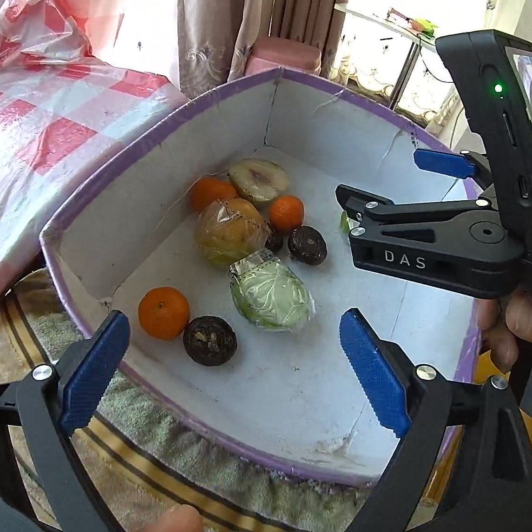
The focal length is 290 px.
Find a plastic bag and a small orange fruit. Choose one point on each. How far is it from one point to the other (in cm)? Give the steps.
Plastic bag: pixel (268, 294), depth: about 21.7 cm
Small orange fruit: pixel (165, 307), depth: about 20.7 cm
Offset across the image: about 7.9 cm
Depth offset = 21.7 - 20.7 = 1.0 cm
Total distance = sqrt(offset across the image^2 + depth offset^2) = sqrt(7.9^2 + 1.0^2) = 8.0 cm
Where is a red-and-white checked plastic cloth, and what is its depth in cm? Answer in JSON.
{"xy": [5, 156], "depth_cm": 17.7}
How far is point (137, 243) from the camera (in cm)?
23.9
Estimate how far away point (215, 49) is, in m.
0.929
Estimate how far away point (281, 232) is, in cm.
28.0
